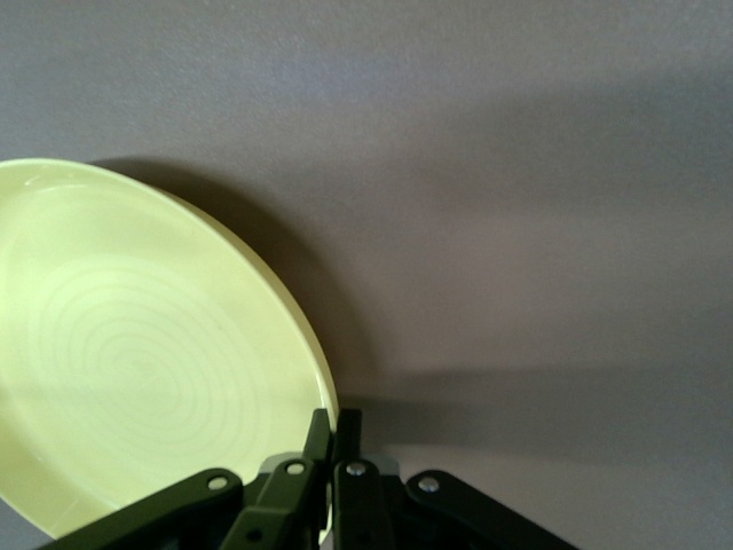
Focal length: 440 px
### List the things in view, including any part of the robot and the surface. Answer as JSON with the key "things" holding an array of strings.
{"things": ["plate", "black gripper", "grey surface"]}

### Who is nearer to the camera, the plate at (138, 355) or the spot at pixel (352, 130)?
The spot at pixel (352, 130)

### So how far is the spot at pixel (146, 75) from the plate at (138, 355)?
10.5 cm

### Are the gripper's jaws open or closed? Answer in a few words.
Closed or nearly closed

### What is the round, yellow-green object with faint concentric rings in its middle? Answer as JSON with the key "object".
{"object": "plate"}

